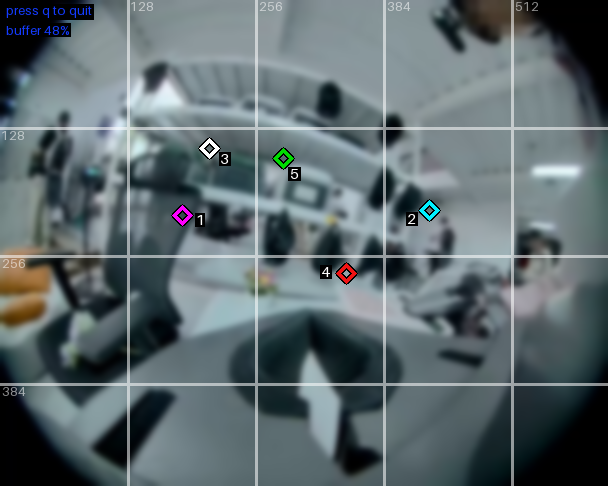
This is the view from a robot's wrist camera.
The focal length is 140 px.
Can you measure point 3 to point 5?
701mm
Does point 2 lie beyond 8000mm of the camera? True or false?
False
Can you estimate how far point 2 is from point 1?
5188mm
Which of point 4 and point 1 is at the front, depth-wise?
Point 1
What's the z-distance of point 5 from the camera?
1046mm
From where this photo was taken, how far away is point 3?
1004mm
